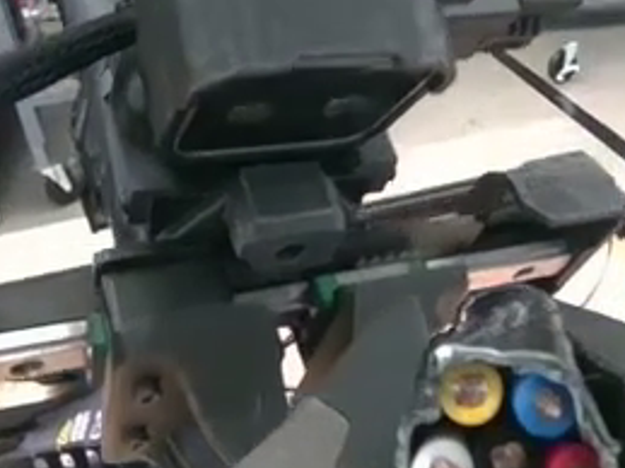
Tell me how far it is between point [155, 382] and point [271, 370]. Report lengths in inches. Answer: 0.9
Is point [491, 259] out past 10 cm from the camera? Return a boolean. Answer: true
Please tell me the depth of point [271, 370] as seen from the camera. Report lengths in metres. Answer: 0.164
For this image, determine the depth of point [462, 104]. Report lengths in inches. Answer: 118.3
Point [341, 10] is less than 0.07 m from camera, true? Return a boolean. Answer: false
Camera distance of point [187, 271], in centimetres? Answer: 16.7
